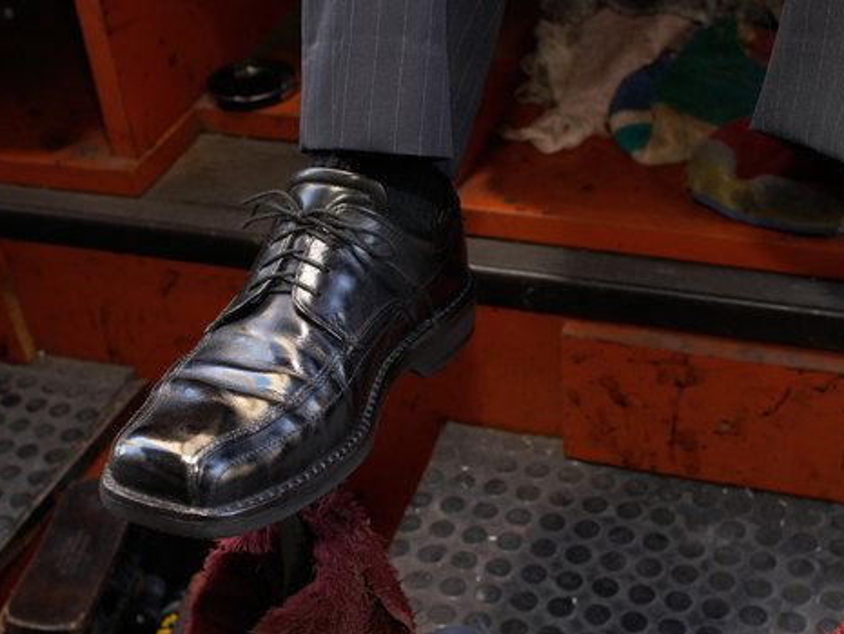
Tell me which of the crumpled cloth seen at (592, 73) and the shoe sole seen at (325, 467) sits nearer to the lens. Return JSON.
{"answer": "shoe sole"}
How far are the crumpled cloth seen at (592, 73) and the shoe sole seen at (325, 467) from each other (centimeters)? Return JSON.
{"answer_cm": 54.5}
